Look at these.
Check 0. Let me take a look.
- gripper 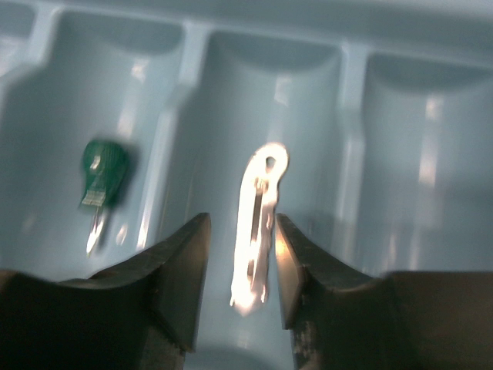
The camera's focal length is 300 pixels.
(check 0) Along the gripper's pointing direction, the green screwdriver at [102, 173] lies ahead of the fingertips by 3.0 inches.
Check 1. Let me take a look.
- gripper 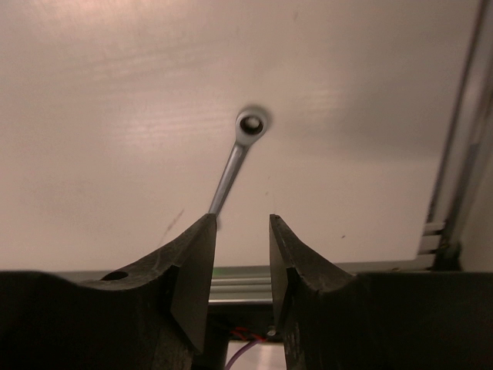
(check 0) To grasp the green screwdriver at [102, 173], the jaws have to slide left.
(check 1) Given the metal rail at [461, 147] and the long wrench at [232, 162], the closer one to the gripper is the long wrench.
